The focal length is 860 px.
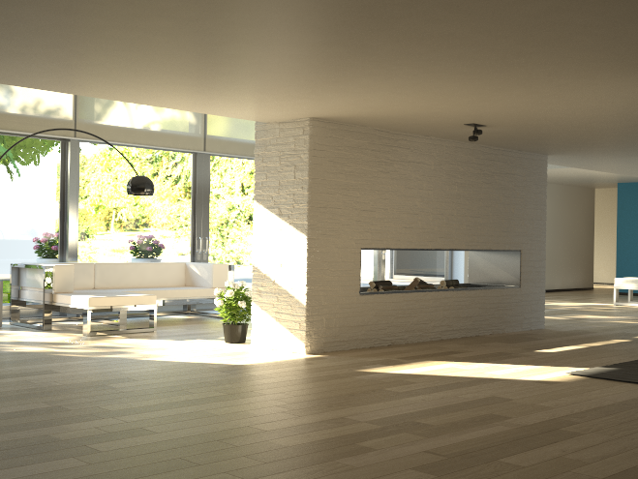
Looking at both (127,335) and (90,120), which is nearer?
(127,335)

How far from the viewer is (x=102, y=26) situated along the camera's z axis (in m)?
4.15

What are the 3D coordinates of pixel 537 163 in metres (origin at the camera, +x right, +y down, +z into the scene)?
(2.42, -0.85, 9.54)

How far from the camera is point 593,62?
4780 mm

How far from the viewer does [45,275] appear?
847cm

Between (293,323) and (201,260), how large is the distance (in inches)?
173

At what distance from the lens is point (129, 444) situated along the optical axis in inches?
152

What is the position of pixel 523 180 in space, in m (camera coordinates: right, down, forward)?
(2.22, -0.64, 9.34)

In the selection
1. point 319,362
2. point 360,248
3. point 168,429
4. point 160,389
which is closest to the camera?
point 168,429

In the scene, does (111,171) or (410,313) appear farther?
(111,171)

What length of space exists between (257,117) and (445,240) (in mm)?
2372

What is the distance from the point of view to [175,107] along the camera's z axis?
21.9ft

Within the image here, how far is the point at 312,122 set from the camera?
707 centimetres

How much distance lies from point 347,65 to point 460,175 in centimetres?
379

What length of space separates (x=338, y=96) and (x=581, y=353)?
3.27 m

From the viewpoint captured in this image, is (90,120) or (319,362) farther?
(90,120)

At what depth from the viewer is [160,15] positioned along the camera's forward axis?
3940 mm

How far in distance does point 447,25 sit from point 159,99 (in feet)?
9.40

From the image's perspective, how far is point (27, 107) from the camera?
9.56 metres

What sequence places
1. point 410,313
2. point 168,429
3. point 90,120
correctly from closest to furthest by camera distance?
point 168,429
point 410,313
point 90,120

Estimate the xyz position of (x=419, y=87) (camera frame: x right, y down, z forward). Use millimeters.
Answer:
(660, -997, 5637)

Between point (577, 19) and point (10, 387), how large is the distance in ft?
12.6

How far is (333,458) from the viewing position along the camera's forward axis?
3.68 meters
